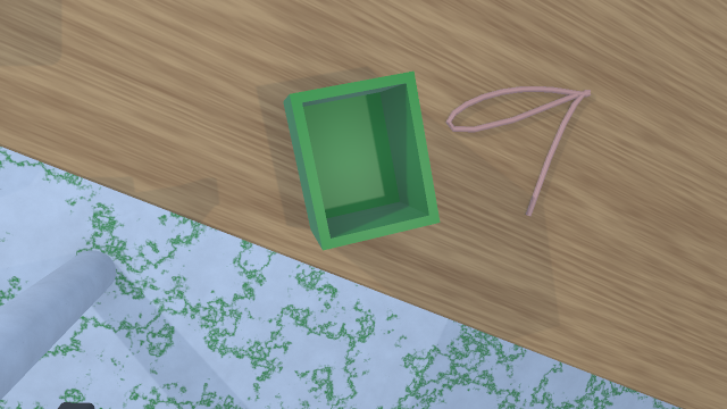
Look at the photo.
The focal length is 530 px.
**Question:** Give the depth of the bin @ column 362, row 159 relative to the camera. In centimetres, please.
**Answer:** Looks like 38.9cm.

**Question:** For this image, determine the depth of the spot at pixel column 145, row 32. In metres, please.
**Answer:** Estimated at 0.351m.

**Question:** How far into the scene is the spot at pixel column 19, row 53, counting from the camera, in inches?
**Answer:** It's about 13.3in away.

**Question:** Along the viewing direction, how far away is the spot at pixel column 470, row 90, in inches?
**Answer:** Close to 15.8in.

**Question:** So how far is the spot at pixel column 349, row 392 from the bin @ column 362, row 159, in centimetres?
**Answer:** It comes to 95.9cm.

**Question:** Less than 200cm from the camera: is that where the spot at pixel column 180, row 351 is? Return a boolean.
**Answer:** True

